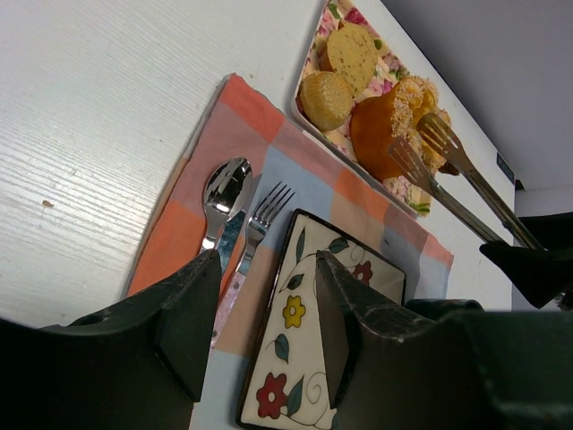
* **front-most of the spot at pixel column 346, row 176, the flowered plate located at column 295, row 359:** The flowered plate located at column 295, row 359.
* **the checked placemat located at column 179, row 223 distance from the spot at pixel column 203, row 354:** 18.9 cm.
* **the spot at pixel column 527, row 25 depth from viewpoint:** 55.3 cm.
* **which nearer the spoon vs the spot at pixel column 76, row 135:** The spot at pixel column 76, row 135.
